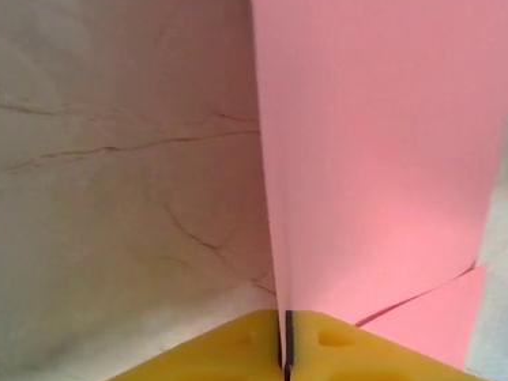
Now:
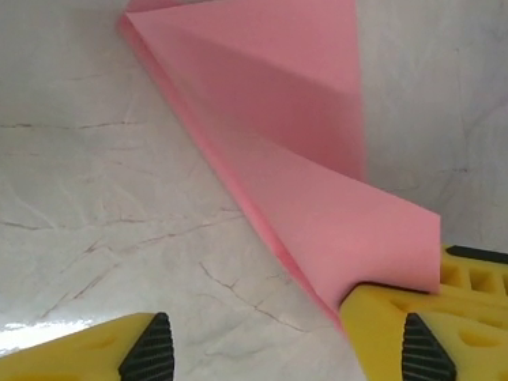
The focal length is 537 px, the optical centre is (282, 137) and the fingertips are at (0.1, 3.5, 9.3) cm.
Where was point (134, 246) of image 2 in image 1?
[29, 163]
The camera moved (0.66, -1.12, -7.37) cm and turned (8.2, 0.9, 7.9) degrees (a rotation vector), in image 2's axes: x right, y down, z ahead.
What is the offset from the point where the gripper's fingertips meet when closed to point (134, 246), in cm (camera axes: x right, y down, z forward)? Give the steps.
Match in image 1: (29, 163)
Lens distortion: small
With the camera's turn undone = (29, 163) rotated by (-8.2, -0.9, -7.9) degrees = (24, 278)
Parallax in x = 24 − 134 = -110 px
Pixels from centre = 24 − 282 = -258 px
Depth = (focal length × move right − pixels from centre × move ahead) ÷ parallax = (537 × 0.66 − (-258) × (-7.37)) ÷ (-110) = (354.42 − 1901.46) ÷ (-110) = -1547.04 ÷ (-110) = 14.1 cm
Right of the camera = (x − centre x) × depth ÷ focal length = (134 − 282) × 14.1 ÷ 537 = -3.9 cm
Down from the camera = (y − centre y) × depth ÷ focal length = (246 − 137) × 14.1 ÷ 537 = 2.9 cm
Offset = (right, down, depth) − fingertips = (-3.9, 2.9, 14.1) − (0.1, 3.5, 9.3) = (-4.0, -0.6, 4.8) cm
Between the fingers? no
